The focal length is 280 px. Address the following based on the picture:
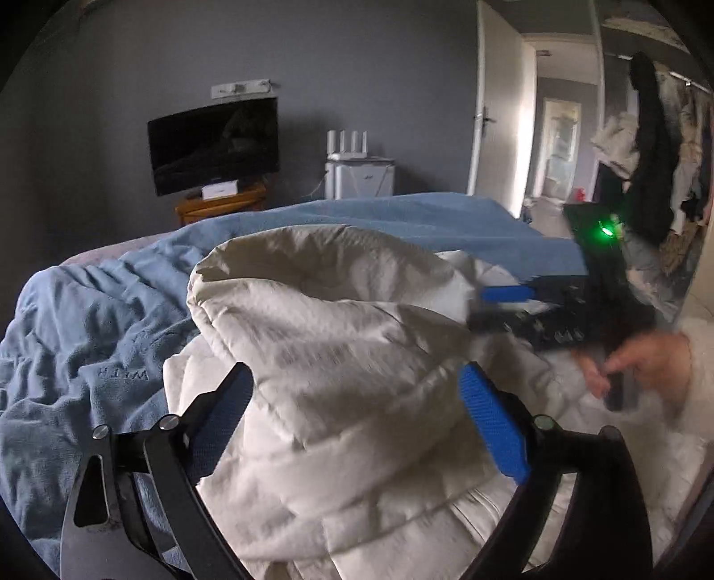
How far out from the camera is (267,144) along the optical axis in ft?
3.960

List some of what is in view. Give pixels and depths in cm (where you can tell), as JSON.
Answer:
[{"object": "large cream-white padded garment", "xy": [339, 339]}, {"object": "dark TV", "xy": [214, 142], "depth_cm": 108.1}, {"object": "white cabinet", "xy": [359, 178], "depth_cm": 144.2}, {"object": "open door", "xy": [500, 111], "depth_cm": 142.0}]

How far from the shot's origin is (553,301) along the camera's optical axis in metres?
0.195

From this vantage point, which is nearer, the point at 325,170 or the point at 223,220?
the point at 223,220

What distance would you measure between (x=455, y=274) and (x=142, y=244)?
79.6 cm

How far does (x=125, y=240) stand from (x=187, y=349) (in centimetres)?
152.2

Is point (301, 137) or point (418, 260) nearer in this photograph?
point (418, 260)

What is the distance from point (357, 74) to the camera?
4.098 feet

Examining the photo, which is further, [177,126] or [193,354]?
[177,126]

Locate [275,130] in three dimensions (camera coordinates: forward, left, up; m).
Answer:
(1.178, 0.411, 0.823)

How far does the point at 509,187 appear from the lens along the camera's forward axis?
6.075 feet

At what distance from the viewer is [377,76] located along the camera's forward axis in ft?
4.198

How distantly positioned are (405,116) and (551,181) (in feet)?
10.316

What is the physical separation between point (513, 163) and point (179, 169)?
2.289 meters

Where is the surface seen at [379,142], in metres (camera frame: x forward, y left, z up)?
(1.543, -0.154, 0.939)

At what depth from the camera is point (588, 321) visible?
12.4cm

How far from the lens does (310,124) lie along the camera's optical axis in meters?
1.350

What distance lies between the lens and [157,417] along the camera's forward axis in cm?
22.2
